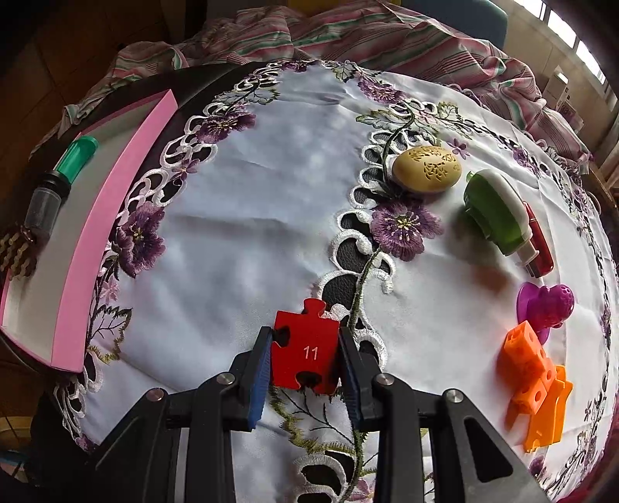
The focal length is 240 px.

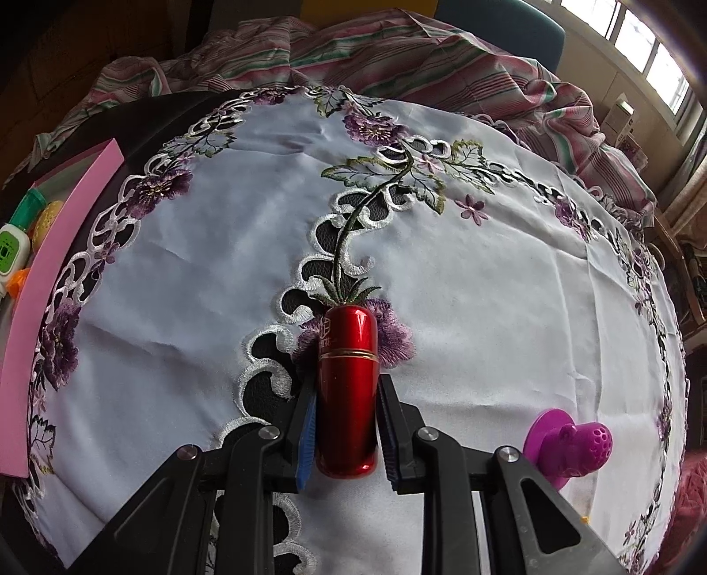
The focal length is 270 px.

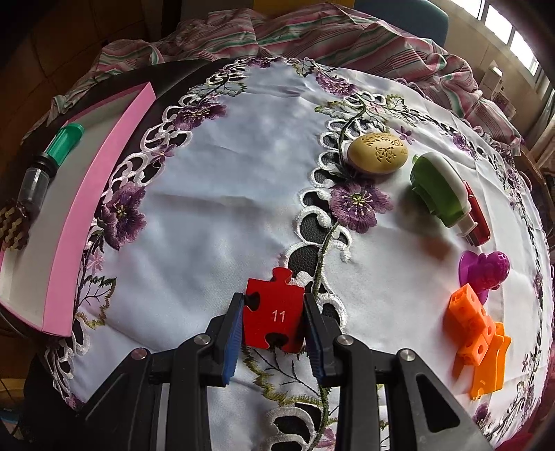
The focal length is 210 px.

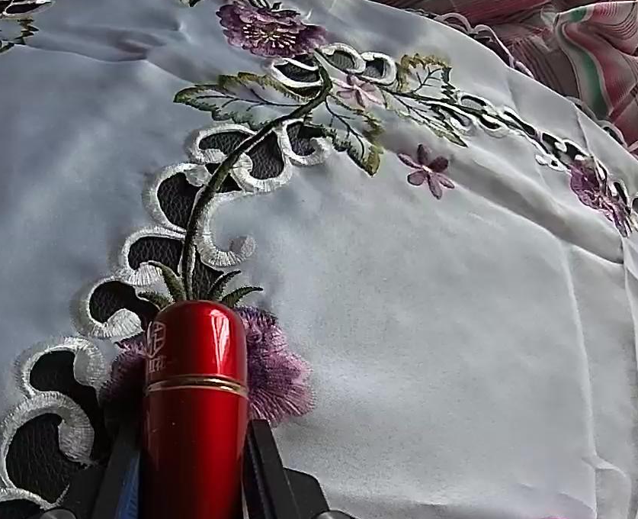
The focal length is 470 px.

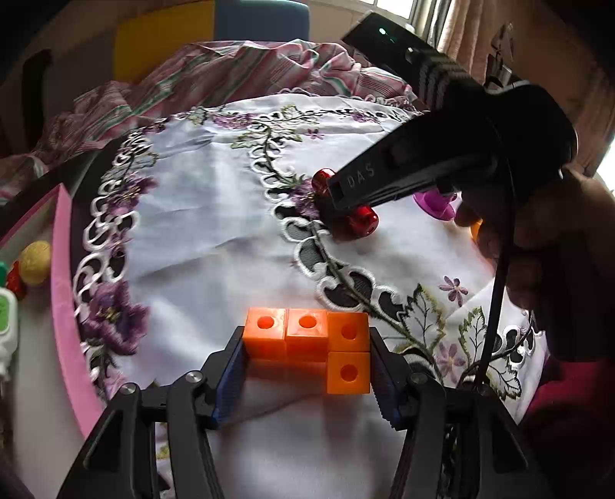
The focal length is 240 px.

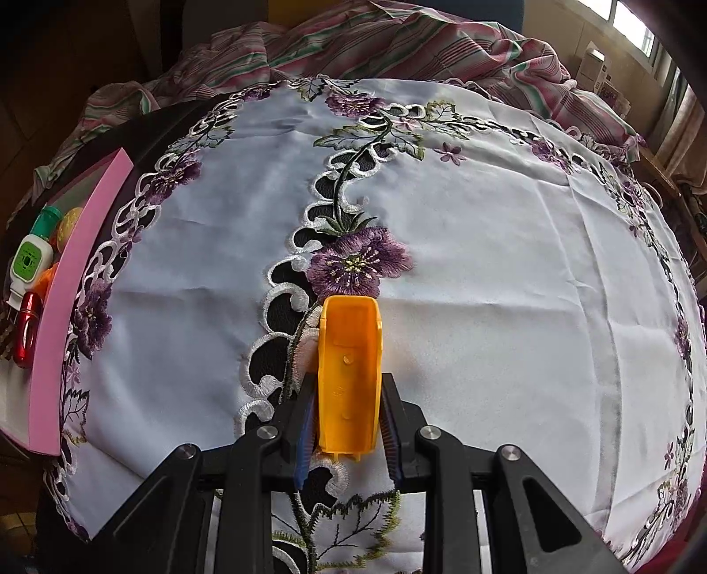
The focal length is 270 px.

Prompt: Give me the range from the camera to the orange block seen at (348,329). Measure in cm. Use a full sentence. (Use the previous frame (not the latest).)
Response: The orange block seen at (348,329) appears at a camera distance of 10.7cm.

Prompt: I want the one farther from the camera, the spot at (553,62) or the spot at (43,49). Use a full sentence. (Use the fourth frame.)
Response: Looking at the spot at (553,62) and the spot at (43,49), the one further back is the spot at (553,62).

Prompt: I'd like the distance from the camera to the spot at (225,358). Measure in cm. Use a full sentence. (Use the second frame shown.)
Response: The camera is separated from the spot at (225,358) by 11.9cm.

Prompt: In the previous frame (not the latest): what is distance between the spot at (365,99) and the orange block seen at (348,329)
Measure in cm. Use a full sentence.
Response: A straight line from the spot at (365,99) to the orange block seen at (348,329) would be 53.2cm long.

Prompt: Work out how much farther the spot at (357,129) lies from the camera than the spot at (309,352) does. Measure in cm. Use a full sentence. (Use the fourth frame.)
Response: The offset in depth of the spot at (357,129) relative to the spot at (309,352) is 7.2cm.

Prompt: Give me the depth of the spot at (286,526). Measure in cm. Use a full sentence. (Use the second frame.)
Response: The spot at (286,526) is at a depth of 9.0cm.

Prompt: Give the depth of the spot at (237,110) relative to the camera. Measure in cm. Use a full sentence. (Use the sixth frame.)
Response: The spot at (237,110) lies at roughly 23.5cm from the camera.

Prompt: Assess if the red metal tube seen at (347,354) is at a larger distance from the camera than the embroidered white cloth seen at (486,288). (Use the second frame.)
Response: No

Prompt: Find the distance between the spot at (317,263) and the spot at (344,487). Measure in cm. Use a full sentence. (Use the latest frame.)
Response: Measured in 3D, the distance from the spot at (317,263) to the spot at (344,487) is 11.6cm.

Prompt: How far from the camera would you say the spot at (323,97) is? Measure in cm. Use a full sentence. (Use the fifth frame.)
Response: The range from the camera to the spot at (323,97) is 39.2cm.

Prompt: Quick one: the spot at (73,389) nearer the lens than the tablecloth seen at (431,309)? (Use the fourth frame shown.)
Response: Yes

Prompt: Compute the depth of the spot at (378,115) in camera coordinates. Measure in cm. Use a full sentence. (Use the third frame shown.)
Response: Measured from the camera, the spot at (378,115) is 21.3cm away.

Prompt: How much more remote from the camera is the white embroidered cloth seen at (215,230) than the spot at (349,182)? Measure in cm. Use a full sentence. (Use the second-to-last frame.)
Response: Along the optical axis, the white embroidered cloth seen at (215,230) is offset behind the spot at (349,182) by 6.0cm.

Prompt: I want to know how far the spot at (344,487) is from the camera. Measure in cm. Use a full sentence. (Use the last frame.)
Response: The camera's distance to the spot at (344,487) comes out to 10.2cm.

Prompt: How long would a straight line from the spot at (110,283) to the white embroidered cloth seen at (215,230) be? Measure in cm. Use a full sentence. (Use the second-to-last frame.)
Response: Going straight from the spot at (110,283) to the white embroidered cloth seen at (215,230) covers 9.2cm.

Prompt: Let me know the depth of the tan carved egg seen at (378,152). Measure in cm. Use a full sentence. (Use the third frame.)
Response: From the lens, the tan carved egg seen at (378,152) is about 15.2cm away.

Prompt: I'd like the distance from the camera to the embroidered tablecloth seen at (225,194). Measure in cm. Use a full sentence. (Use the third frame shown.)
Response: Seen from the camera, the embroidered tablecloth seen at (225,194) lies at a depth of 15.2cm.

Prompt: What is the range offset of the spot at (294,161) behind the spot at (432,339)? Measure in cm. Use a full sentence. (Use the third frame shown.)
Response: The distance from the camera to the spot at (294,161) minus the distance to the spot at (432,339) comes out to 5.7cm.

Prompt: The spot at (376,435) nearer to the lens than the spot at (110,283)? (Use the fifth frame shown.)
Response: Yes

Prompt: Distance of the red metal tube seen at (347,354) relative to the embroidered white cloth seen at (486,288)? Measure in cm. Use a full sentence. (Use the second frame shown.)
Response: The Euclidean distance from the embroidered white cloth seen at (486,288) to the red metal tube seen at (347,354) measures 10.8cm.

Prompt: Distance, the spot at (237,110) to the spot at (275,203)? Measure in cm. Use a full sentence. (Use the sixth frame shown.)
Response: The distance separating the spot at (237,110) and the spot at (275,203) is roughly 19.2cm.

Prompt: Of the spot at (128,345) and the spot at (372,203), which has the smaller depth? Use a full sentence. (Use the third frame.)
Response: From the camera's viewpoint, the closer of the spot at (128,345) and the spot at (372,203) is the spot at (128,345).

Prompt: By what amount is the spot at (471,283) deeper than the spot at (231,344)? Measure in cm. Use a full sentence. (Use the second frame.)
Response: With the spot at (231,344) set to zero depth, the spot at (471,283) sits at 3.4cm.

